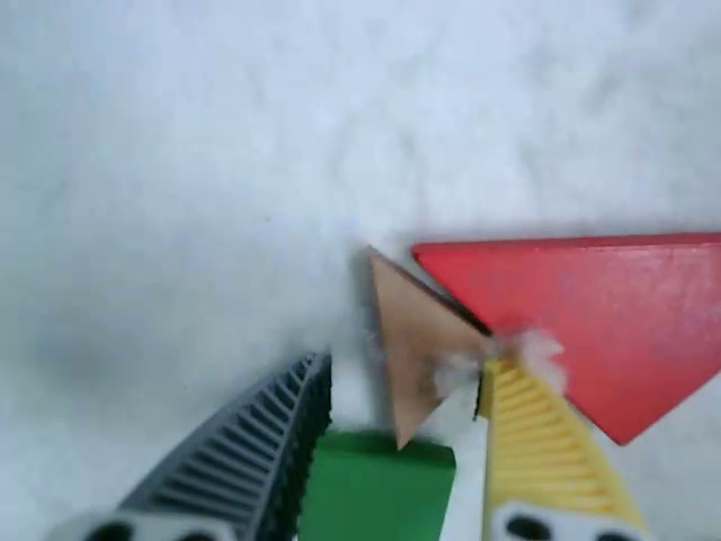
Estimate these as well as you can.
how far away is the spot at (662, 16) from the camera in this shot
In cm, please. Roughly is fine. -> Close to 10 centimeters.
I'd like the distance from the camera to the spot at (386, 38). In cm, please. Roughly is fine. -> Depth: 10 centimeters.
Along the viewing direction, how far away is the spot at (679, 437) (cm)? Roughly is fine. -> It's about 13 centimeters away.
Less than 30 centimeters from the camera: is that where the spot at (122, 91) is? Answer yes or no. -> Yes
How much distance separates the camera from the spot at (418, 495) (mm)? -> Roughly 128 millimeters from the viewpoint.
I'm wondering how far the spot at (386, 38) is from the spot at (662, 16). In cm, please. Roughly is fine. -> Looks like 5 centimeters.
